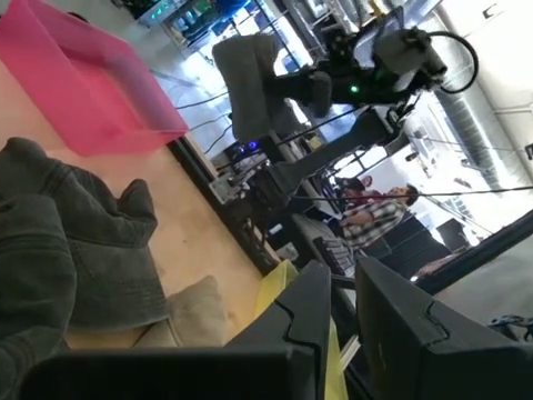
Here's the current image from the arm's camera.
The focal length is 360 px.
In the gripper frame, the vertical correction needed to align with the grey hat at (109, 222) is 7 cm down.
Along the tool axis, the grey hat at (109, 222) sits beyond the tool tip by 20 cm.
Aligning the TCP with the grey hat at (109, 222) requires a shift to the left.
